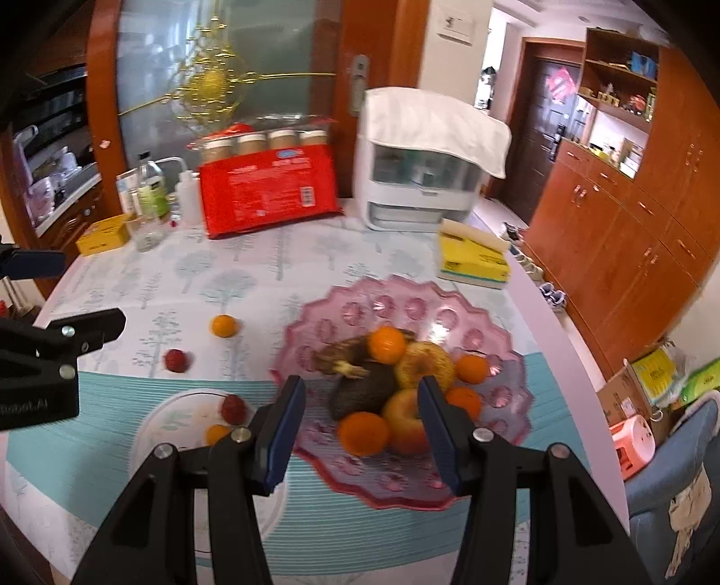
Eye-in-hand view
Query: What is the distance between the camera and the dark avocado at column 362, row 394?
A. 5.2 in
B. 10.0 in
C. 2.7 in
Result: B
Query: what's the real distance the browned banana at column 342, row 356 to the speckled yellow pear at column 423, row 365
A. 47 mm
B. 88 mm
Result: B
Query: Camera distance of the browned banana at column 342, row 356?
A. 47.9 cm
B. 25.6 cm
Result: B
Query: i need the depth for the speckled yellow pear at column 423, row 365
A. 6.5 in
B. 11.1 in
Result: B
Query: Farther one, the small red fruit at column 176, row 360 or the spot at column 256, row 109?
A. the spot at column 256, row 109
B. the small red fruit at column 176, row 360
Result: A
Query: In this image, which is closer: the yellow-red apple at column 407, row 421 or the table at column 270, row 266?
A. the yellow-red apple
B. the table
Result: A
